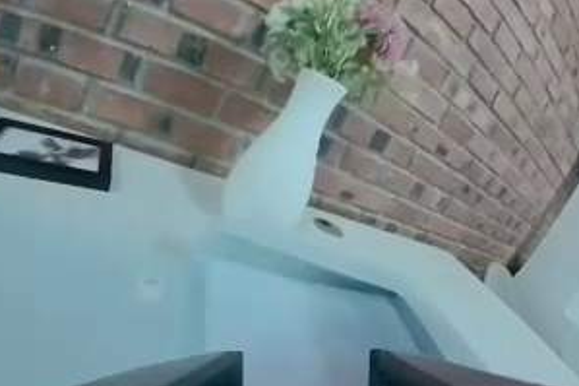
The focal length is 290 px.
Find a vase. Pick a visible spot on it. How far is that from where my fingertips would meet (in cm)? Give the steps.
Where the fingertips would meet: pixel (332, 346), depth: about 11.0 cm
Vase: pixel (268, 189), depth: about 32.7 cm
Forward = object depth - fingertip depth = 32.7 - 11.0 = 21.7 cm
Right of the fingertips: about -5.8 cm
Down from the fingertips: about -8.0 cm
Distance = sqrt(forward^2 + right^2 + down^2) = sqrt(21.7^2 + (-5.8)^2 + (-8.0)^2) = 23.8 cm
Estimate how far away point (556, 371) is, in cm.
42.5
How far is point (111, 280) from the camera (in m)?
0.194
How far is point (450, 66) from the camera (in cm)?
54.6
